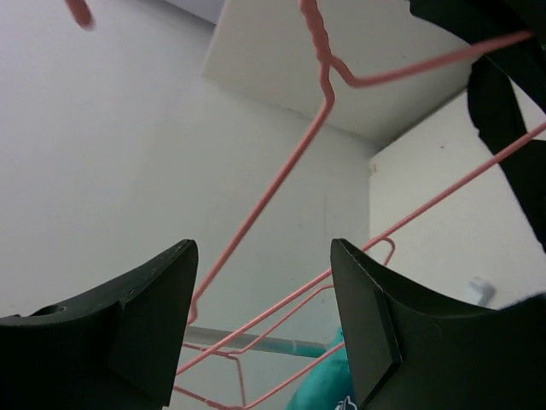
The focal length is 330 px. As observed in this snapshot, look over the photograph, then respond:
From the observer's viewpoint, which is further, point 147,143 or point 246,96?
point 246,96

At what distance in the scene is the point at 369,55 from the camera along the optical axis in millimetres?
737

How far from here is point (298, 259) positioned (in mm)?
772

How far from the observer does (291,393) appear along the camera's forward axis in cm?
65.5

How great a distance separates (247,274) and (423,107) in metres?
0.622

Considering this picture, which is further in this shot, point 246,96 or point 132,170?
point 246,96

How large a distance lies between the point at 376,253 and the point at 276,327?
1.061 ft

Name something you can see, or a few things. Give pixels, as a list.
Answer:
- hanging pink hangers (283, 170)

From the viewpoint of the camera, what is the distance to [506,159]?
1.897 feet

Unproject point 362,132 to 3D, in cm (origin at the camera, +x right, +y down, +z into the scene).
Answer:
(25.5, -22.5, 97.8)

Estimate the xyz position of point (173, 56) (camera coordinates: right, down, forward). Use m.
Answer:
(-0.253, -0.380, 0.824)

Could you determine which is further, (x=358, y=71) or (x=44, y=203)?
(x=358, y=71)

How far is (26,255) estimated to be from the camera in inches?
22.35

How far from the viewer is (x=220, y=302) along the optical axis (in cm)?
66.7

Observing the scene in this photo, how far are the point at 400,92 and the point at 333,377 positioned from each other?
2.276 ft

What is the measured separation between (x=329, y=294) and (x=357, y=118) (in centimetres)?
48.8

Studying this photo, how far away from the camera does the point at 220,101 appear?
2.744ft

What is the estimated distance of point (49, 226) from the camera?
0.596 meters
